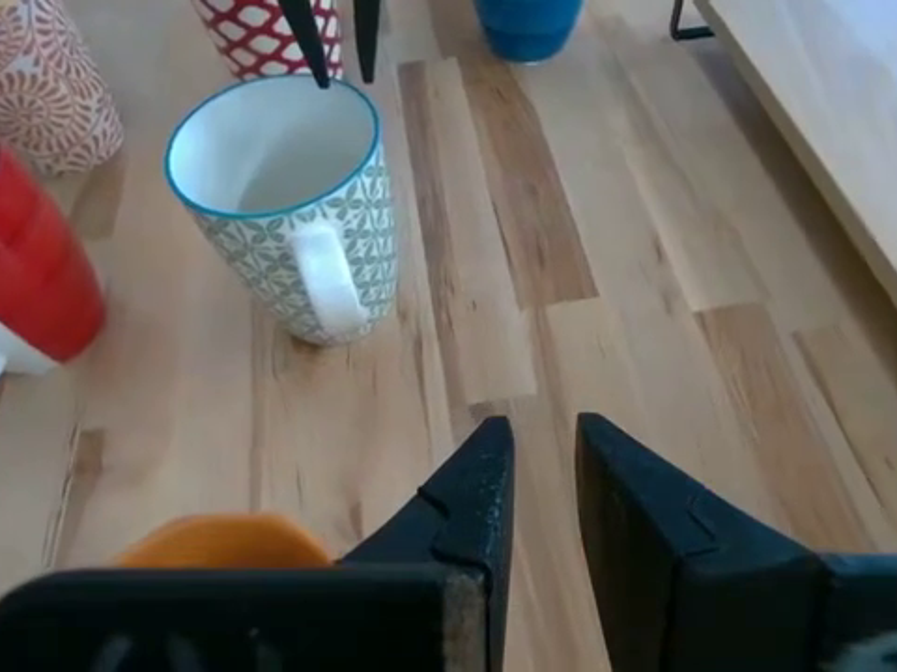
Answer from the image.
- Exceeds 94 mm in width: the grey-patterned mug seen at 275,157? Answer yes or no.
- No
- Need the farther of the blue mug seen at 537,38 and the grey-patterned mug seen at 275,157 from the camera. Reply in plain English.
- The blue mug is the more distant one.
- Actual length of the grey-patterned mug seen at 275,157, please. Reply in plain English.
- It comes to about 118 mm.
